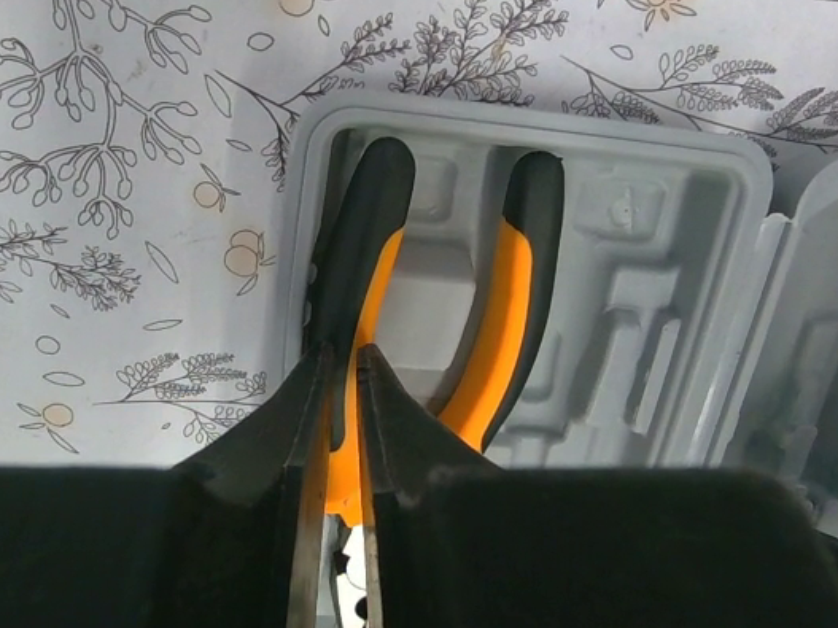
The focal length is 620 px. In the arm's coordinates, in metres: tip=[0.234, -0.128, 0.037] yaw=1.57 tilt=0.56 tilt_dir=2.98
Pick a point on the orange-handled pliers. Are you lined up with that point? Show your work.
Orange-handled pliers: at (361, 248)
Going straight down, the gripper lands at: (332, 311)
Error right in the picture ≈ 0.006 m
Error up in the picture ≈ 0.025 m
Picture right, in the arm's axes = (cos(yaw), sin(yaw)) = (cos(1.57), sin(1.57)) = (0.001, 1.000)
Picture up, in the arm's axes = (-sin(yaw), cos(yaw)) = (-1.000, 0.001)
Move = error right × picture right + error up × picture up = 0.006 × (0.001, 1.000) + 0.025 × (-1.000, 0.001) = (-0.025, 0.006) m
Goal = tip + move = (0.234, -0.128) + (-0.025, 0.006) = (0.209, -0.122) m
Length of the move = √((-0.025)² + 0.006²) = 0.026 m
Lined up (within 0.02 m)? 0.026 ≥ 0.02, so no
